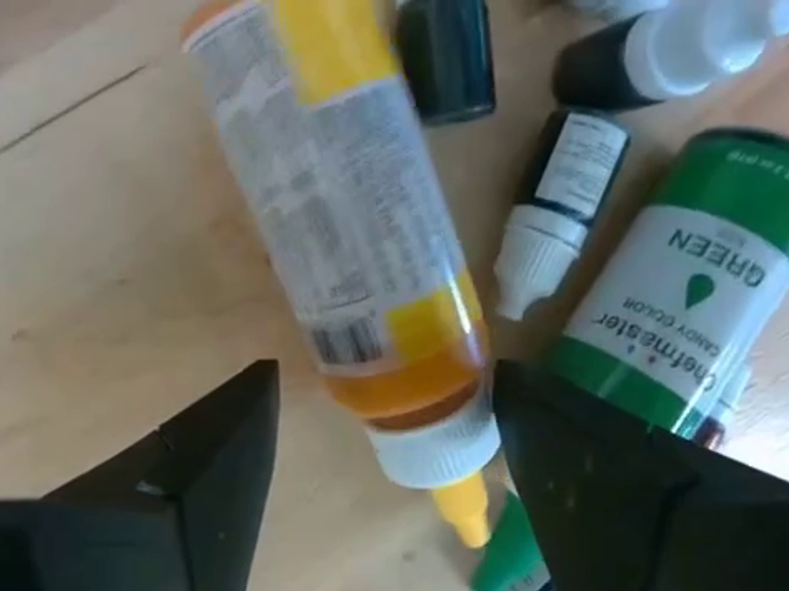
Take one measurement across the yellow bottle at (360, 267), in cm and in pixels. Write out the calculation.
Physical size ≈ 3.2 cm
Edges: (286, 295), (455, 233)
Apparent size = √((455 - 286)² + (295 - 233)²) = 180 px
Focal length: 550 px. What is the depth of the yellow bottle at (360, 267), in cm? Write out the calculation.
Distance from the camera = focal length · physical size / apparent size = 550 · 3.2 / 180 = 9.8 cm
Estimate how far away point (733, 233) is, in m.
0.110
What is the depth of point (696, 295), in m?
0.110
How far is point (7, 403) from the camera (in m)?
0.113
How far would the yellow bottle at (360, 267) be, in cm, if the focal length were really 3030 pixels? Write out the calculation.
Distance from the camera = focal length · physical size / apparent size = 3030 · 3.2 / 180 = 53.9 cm
